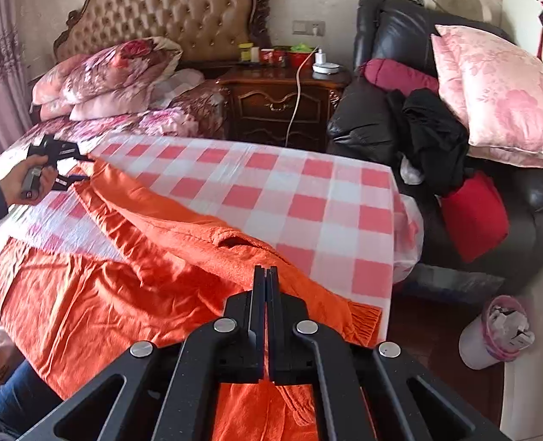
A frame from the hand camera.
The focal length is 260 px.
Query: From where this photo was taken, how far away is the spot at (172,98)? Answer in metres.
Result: 1.184 m
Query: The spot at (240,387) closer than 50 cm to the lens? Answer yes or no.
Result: yes
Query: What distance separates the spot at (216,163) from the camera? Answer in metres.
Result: 0.520 m
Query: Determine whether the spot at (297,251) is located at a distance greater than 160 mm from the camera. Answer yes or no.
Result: yes
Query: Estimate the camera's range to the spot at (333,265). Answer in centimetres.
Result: 34.3 cm
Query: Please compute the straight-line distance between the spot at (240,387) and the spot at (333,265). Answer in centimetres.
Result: 19.8 cm
